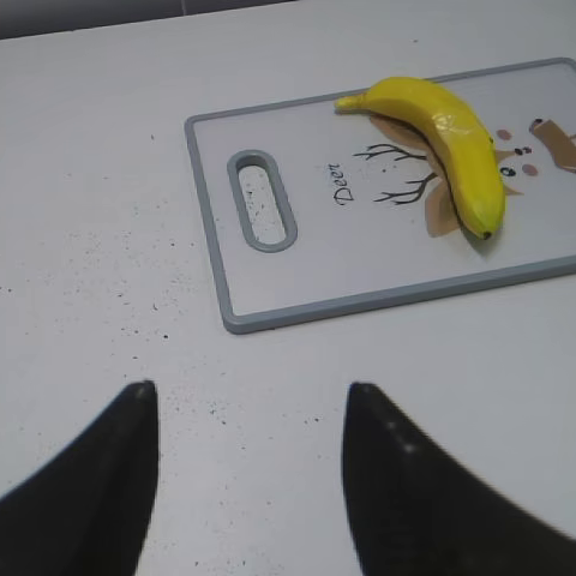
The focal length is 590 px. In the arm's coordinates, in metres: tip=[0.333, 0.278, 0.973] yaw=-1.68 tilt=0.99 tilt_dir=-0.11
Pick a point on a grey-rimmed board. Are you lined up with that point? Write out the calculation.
Grey-rimmed board: at (365, 252)
Where the gripper would land if lowered straight down: below the picture
Error right in the picture ~ 0.086 m
Error up in the picture ~ 0.216 m
Picture right, in the arm's axes = (cos(yaw), sin(yaw)) = (cos(-1.68), sin(-1.68)) = (-0.109, -0.994)
Picture up, in the arm's axes = (-sin(yaw), cos(yaw)) = (0.994, -0.109)
Move = error right * picture right + error up * picture up = 0.086 * (-0.109, -0.994) + 0.216 * (0.994, -0.109) = (0.205, -0.109) m
New position = tip + move = (0.333, 0.278) + (0.205, -0.109) = (0.538, 0.169) m
Length of the move = sqrt(0.205**2 + (-0.109)**2) = 0.232 m
Lined up (within 0.02 m)? 0.232 >= 0.02, so no
